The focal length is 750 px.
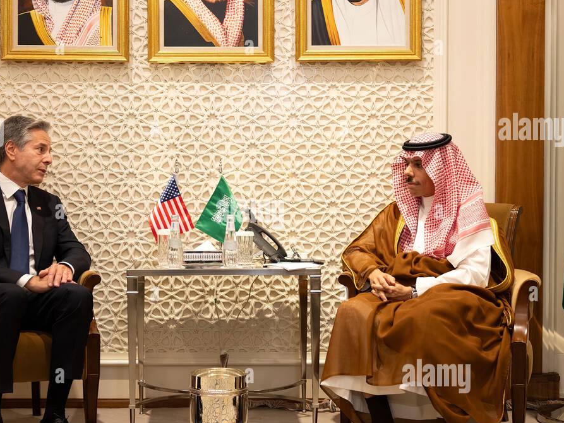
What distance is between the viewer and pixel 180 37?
4053 millimetres

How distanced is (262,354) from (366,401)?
3.12 ft

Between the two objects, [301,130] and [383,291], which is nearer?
[383,291]

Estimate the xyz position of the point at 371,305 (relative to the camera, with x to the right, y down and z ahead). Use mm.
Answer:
(380, 398, 3191)

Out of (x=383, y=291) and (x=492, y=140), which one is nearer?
(x=383, y=291)

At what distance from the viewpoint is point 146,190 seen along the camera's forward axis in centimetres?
406

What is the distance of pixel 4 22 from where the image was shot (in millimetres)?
3965

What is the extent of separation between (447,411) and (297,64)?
2.04 meters

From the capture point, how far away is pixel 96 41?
4.02 m

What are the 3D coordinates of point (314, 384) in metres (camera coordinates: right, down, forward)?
(0.15, 0.78, 3.37)

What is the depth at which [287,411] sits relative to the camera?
156 inches

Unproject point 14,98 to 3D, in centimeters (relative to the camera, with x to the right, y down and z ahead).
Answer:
(-144, -61, 400)

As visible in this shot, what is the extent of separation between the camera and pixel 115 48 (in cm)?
403

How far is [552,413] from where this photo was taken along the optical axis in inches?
151

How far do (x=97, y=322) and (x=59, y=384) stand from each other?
916 mm

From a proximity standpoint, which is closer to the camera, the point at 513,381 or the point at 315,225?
the point at 513,381

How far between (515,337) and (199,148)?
6.23ft

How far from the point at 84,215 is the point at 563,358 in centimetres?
272

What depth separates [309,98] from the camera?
4.11 meters

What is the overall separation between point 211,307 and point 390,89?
153cm

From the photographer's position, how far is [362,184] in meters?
4.13
